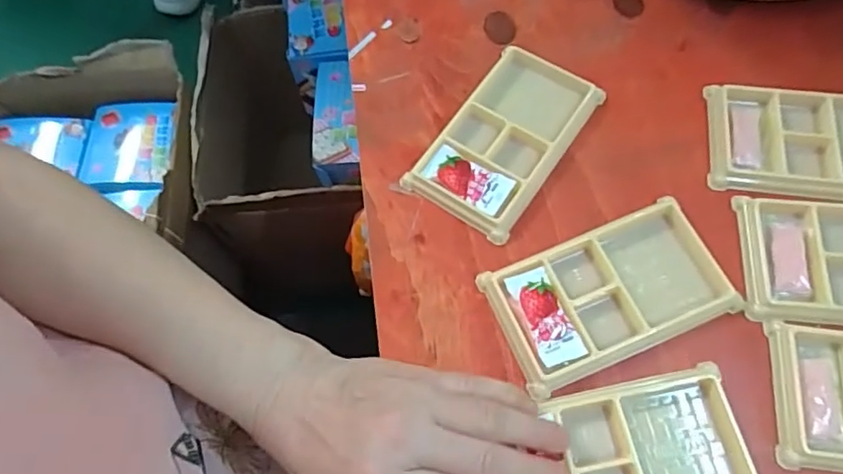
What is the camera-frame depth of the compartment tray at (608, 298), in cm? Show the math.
Edge pixels: (505, 338), (706, 247)
Physical size across the line of sight ≈ 13.3 cm
Size in the image = √((706 − 505)² + (338 − 247)²) = 221 px
Focal length ≈ 570 px
Distance from the camera = focal length × physical size / size in the image = 570 × 13.3 / 221 = 34.3 cm
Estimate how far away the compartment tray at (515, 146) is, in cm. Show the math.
Edge pixels: (554, 64), (449, 213)
Physical size across the line of sight ≈ 12.4 cm
Size in the image = √((554 − 449)² + (213 − 64)²) = 182 px
Distance from the camera = focal length × physical size / size in the image = 570 × 12.4 / 182 = 38.8 cm
